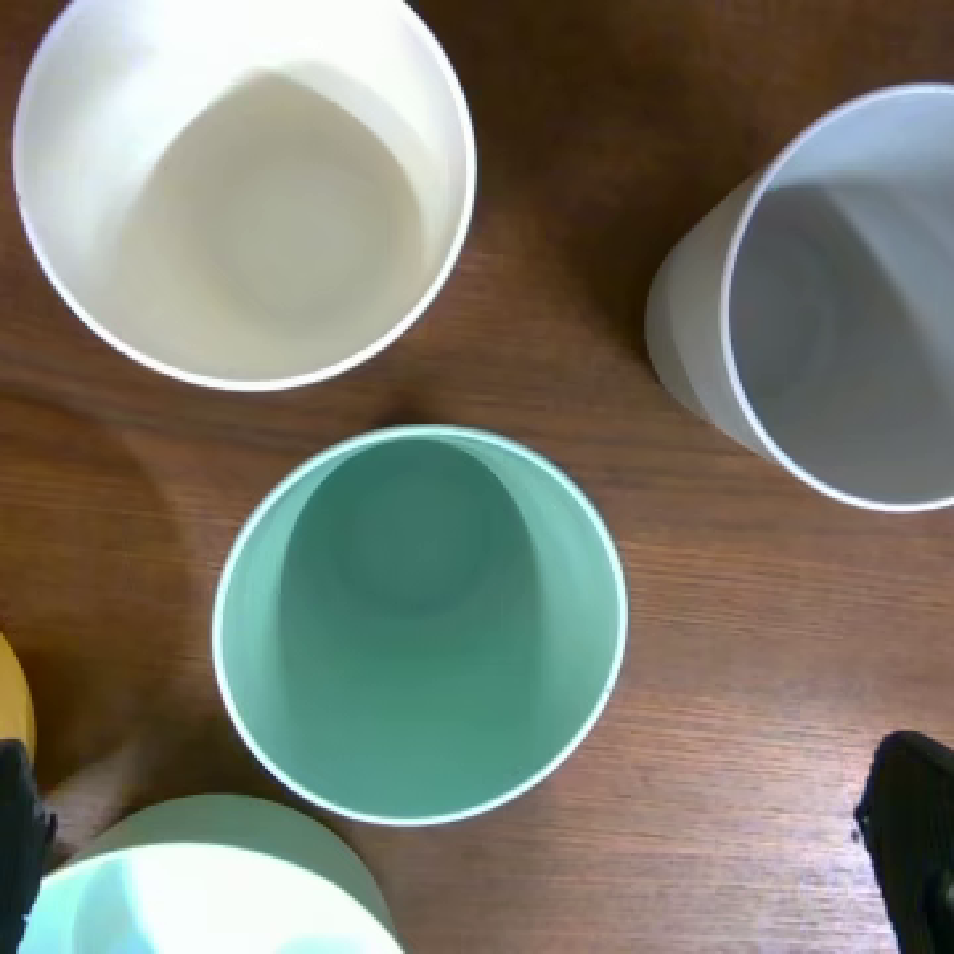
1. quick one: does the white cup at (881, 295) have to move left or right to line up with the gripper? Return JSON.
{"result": "left"}
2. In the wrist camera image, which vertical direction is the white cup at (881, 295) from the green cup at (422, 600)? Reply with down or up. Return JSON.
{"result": "up"}
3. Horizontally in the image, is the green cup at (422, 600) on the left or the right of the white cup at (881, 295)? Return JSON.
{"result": "left"}
